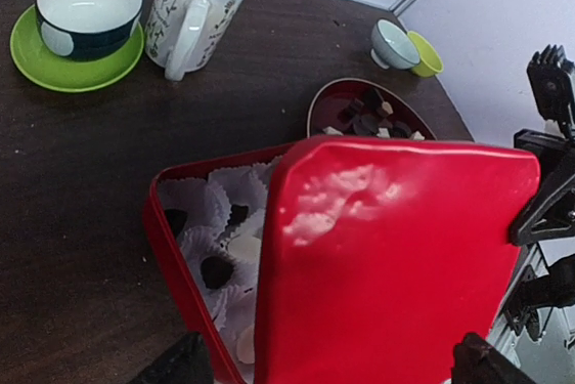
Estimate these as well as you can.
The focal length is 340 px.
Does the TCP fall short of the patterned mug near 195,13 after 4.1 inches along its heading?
Yes.

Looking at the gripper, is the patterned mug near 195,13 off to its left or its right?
Left.

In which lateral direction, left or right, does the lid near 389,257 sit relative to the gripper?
Right.

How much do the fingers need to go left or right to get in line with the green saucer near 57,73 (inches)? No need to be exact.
Left by 10 inches.

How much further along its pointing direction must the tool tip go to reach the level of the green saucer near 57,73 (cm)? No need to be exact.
20 centimetres.

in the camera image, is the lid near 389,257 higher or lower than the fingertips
Higher.

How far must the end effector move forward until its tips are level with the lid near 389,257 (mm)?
57 millimetres.

